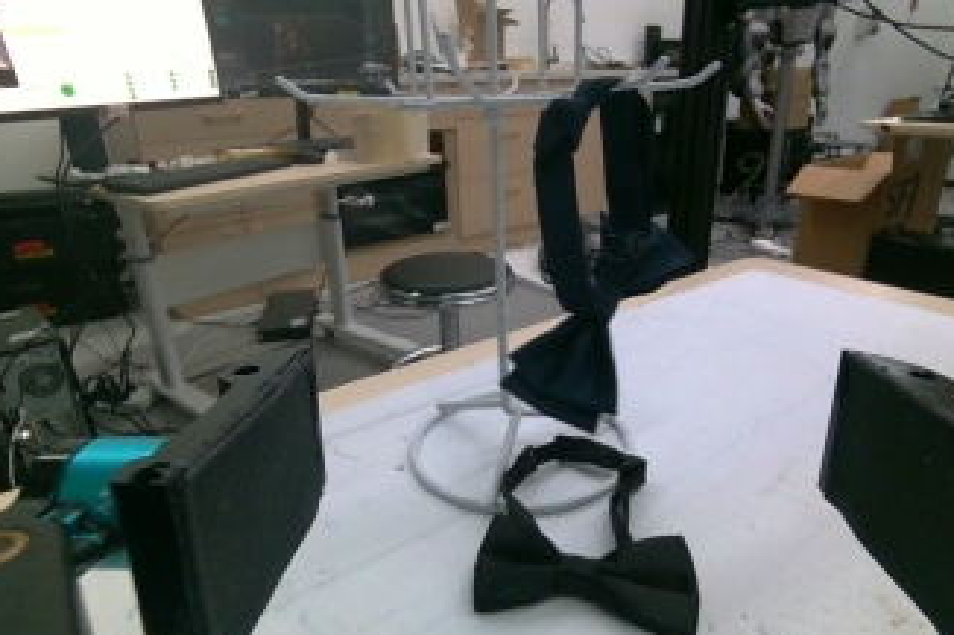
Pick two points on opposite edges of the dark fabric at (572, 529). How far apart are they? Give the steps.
Actual size ≈ 8.9 cm
Endpoints: (494, 518), (685, 547)
Size in pixels = sqrt((685 - 494)^2 + (547 - 518)^2) = 193 px
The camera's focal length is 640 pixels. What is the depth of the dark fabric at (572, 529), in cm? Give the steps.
Depth = focal length * actual size / size in pixels = 640 * 8.9 / 193 = 29.5 cm
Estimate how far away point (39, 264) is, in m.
2.308
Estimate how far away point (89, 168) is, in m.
1.520
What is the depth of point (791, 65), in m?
3.253
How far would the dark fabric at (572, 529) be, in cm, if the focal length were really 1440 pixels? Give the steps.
Depth = focal length * actual size / size in pixels = 1440 * 8.9 / 193 = 66.4 cm
